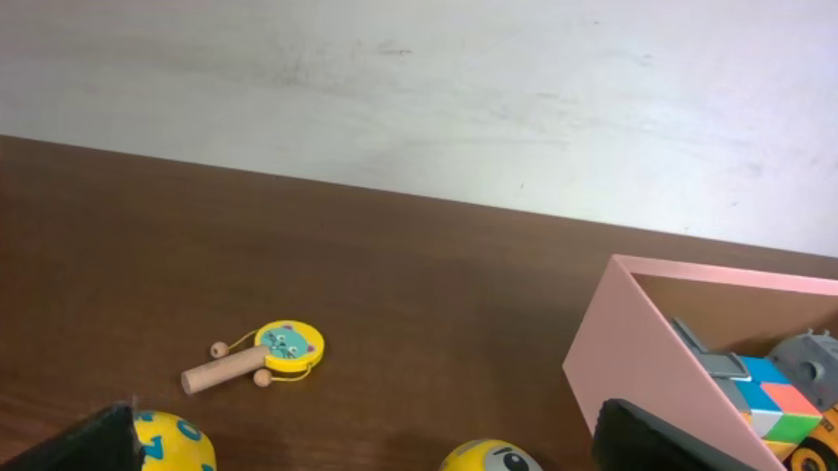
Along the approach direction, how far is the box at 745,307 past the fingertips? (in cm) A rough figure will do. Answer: 21 cm
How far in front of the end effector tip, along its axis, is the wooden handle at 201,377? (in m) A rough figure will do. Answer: 0.17 m
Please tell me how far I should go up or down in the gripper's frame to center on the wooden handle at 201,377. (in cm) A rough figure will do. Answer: down by 13 cm
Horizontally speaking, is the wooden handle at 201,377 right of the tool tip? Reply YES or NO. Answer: NO
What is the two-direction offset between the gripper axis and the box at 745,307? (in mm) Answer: right by 262 mm, down by 105 mm
